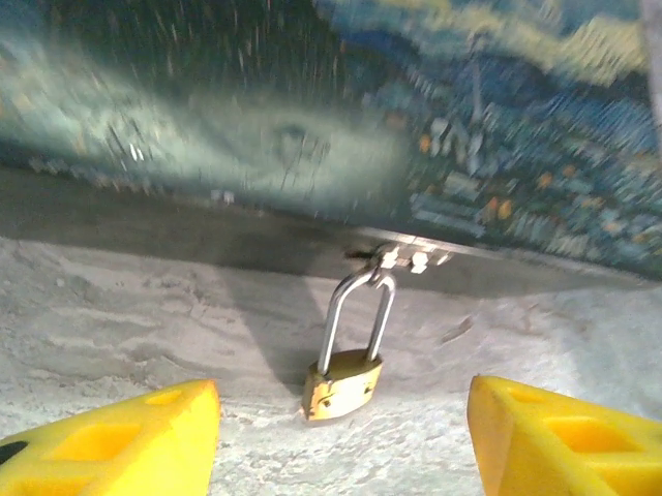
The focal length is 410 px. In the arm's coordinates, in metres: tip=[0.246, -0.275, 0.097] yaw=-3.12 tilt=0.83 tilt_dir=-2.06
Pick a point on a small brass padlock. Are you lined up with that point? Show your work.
Small brass padlock: pixel (342, 383)
Where the gripper would land if lowered vertically: (247, 380)
Offset right in the image ≈ 0.030 m
Offset up in the image ≈ -0.001 m
Image right, in the arm's axes = (cos(yaw), sin(yaw)) = (cos(-3.12), sin(-3.12)) = (-1.000, -0.022)
Image up, in the arm's axes = (-sin(yaw), cos(yaw)) = (0.022, -1.000)
Move = offset right × image right + offset up × image up = 0.030 × (-1.000, -0.022) + (-0.001) × (0.022, -1.000) = (-0.030, 0.000) m
Target = tip + move = (0.246, -0.275) + (-0.030, 0.000) = (0.216, -0.275) m
Distance to move = √((-0.030)² + 0.000²) = 0.030 m
Lined up (within 0.02 m)? 0.030 ≥ 0.02, so no
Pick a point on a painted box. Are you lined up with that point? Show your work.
Painted box: pixel (310, 115)
Where the gripper would land if lowered vertically: (247, 380)
Offset right in the image ≈ -0.013 m (measured in the arm's xy plane; from this camera angle, the point appears right of the landing spot)
Offset up in the image ≈ 0.065 m
Image right, in the arm's axes = (cos(yaw), sin(yaw)) = (cos(-3.12), sin(-3.12)) = (-1.000, -0.022)
Image up, in the arm's axes = (-sin(yaw), cos(yaw)) = (0.022, -1.000)
Move = offset right × image right + offset up × image up = -0.013 × (-1.000, -0.022) + 0.065 × (0.022, -1.000) = (0.014, -0.065) m
Target = tip + move = (0.246, -0.275) + (0.014, -0.065) = (0.260, -0.340) m
Distance to move = √(0.014² + (-0.065)²) = 0.066 m
Lined up (within 0.02 m)? 0.066 ≥ 0.02, so no
